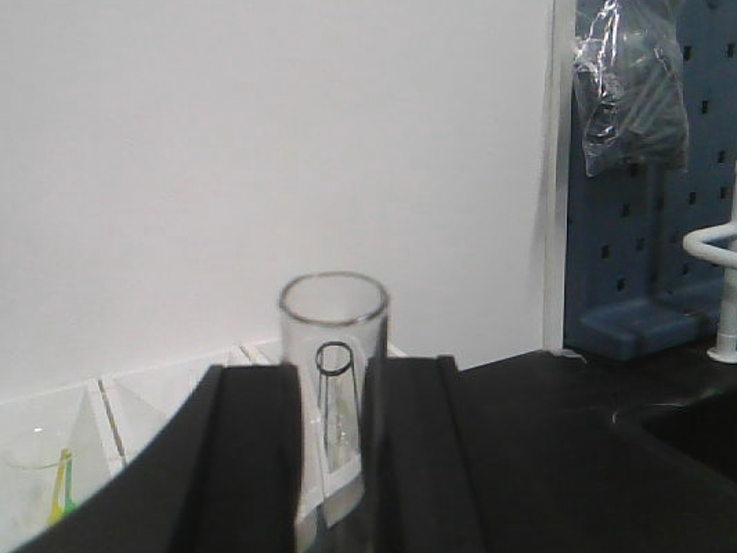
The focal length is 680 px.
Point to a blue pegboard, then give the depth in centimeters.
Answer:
(675, 214), 106.7 centimeters

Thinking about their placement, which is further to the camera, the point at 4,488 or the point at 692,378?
the point at 692,378

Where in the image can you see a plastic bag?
[627,69]

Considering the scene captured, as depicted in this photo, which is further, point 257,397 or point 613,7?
point 613,7

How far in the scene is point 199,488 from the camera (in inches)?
3.26

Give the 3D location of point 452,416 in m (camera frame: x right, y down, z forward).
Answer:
(0.012, 0.020, 0.098)

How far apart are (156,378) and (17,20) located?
388mm

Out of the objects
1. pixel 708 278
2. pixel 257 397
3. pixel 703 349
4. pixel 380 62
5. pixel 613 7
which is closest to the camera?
pixel 257 397

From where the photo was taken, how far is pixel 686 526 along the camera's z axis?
0.67 meters

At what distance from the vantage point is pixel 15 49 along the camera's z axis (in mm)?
606

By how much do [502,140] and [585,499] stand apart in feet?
1.47

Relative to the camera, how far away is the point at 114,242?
2.287ft

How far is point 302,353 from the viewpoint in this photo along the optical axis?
11.8 cm

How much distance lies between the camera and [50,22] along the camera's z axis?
613 mm

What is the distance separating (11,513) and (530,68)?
0.79 meters

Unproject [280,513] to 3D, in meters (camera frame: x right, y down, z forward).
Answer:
(-0.011, 0.028, 0.084)

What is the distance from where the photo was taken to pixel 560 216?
0.98 m

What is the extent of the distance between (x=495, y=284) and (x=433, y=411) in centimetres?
88.6

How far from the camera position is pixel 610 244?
1.02 meters
